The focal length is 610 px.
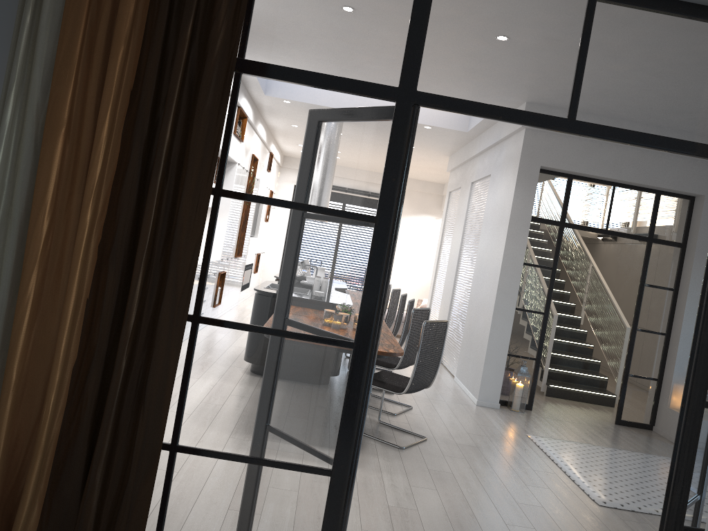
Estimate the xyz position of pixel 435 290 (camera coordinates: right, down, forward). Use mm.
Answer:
(1403, 701, 10587)

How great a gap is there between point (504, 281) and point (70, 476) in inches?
209

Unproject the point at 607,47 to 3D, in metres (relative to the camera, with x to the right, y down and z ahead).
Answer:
(1.03, -0.82, 2.49)

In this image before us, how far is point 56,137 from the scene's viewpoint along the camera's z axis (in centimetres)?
209

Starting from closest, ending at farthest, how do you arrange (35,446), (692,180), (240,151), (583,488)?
(35,446) → (240,151) → (583,488) → (692,180)

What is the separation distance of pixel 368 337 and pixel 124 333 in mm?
924

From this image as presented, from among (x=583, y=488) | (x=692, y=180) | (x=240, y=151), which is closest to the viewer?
(x=240, y=151)

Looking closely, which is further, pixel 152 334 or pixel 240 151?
pixel 240 151

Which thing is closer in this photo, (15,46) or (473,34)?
(15,46)

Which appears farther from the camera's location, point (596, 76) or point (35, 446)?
point (596, 76)

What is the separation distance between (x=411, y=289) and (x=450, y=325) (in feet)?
20.4

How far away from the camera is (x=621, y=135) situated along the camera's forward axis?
2486 millimetres

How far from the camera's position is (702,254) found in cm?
678

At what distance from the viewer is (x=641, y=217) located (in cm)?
695

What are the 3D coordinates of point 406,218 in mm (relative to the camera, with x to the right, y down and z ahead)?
(1282, -752, 15052)

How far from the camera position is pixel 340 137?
8.06 feet

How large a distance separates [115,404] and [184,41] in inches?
49.0

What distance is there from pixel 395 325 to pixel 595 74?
506cm

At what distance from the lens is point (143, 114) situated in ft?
6.91

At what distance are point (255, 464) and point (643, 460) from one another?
447 centimetres

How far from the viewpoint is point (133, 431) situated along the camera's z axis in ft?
6.84

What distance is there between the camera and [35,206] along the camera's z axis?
6.84 feet

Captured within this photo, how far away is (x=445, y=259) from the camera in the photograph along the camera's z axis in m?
10.1
